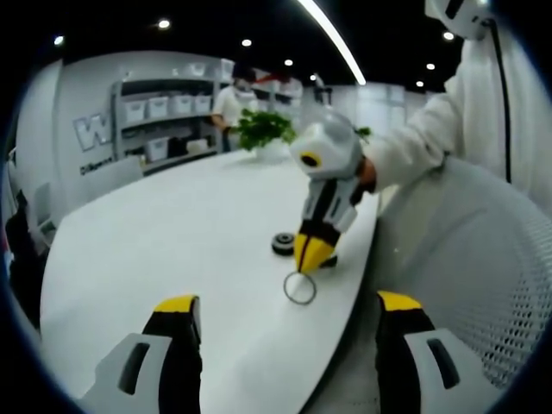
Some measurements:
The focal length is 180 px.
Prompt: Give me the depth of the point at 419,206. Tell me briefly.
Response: Approximately 9.7 in.

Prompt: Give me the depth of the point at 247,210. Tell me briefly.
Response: Approximately 16.8 in.

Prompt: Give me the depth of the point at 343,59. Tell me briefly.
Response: Approximately 130.0 in.

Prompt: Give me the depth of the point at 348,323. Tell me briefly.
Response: Approximately 7.0 in.

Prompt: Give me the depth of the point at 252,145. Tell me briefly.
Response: Approximately 36.0 in.

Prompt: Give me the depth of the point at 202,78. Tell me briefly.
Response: Approximately 69.8 in.

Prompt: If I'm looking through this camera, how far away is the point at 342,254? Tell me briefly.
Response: Roughly 10.8 in.

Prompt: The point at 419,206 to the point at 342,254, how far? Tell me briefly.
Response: Roughly 6.2 in.

